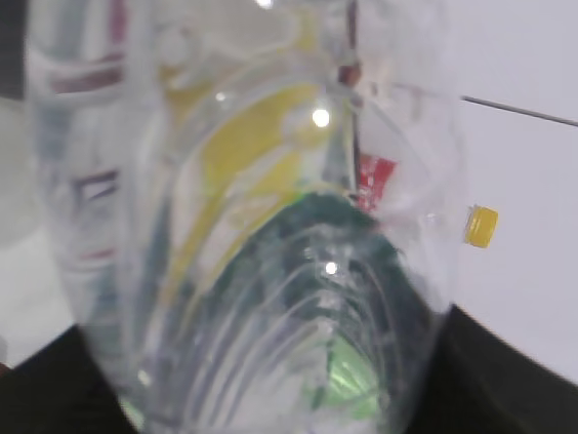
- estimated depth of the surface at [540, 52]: 19.0 inches
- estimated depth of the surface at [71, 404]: 2.6 inches
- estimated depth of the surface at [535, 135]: 18.9 inches
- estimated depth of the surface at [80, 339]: 3.4 inches
